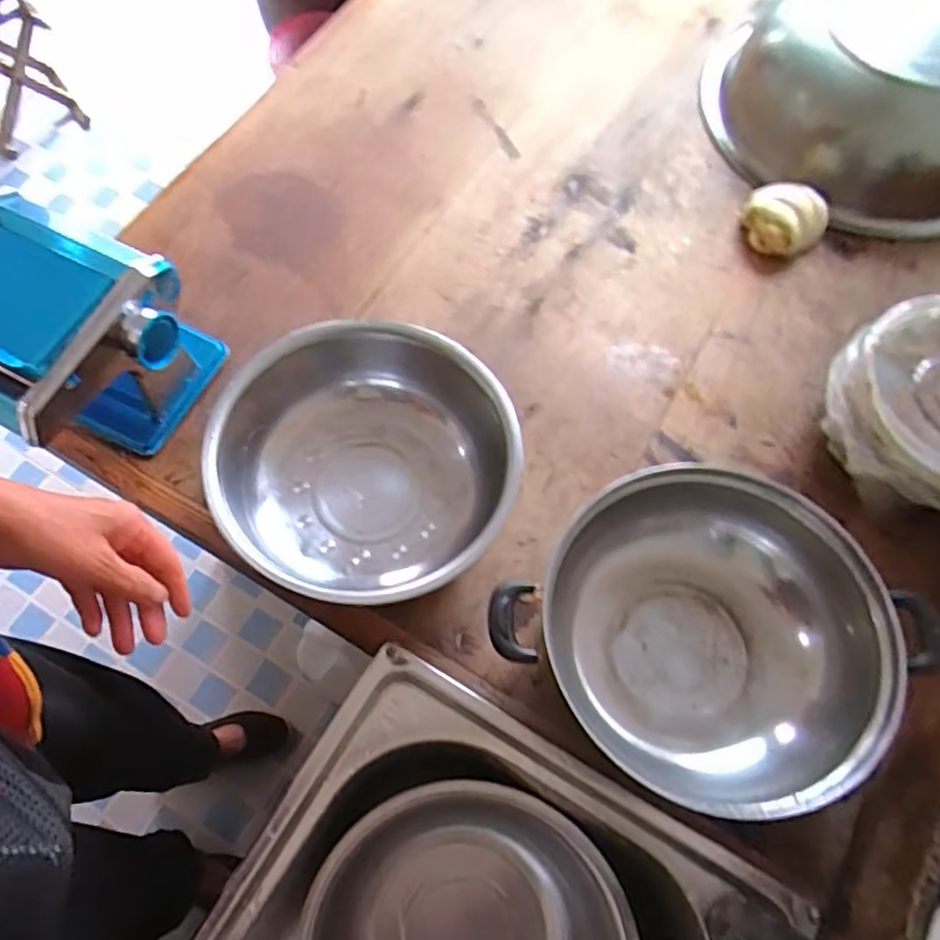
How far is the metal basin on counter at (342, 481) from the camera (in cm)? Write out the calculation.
Edges: (200, 463), (522, 463)
True size ≈ 26.9 cm
Apparent size = 522 − 200 = 322 px
Focal length ≈ 660 px
Depth = focal length × true size / apparent size = 660 × 26.9 / 322 = 55.1 cm
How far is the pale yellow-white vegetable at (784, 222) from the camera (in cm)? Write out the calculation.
Edges: (739, 222), (828, 222)
True size ≈ 9.4 cm
Apparent size = 828 − 739 = 89 px
Depth = focal length × true size / apparent size = 660 × 9.4 / 89 = 69.7 cm
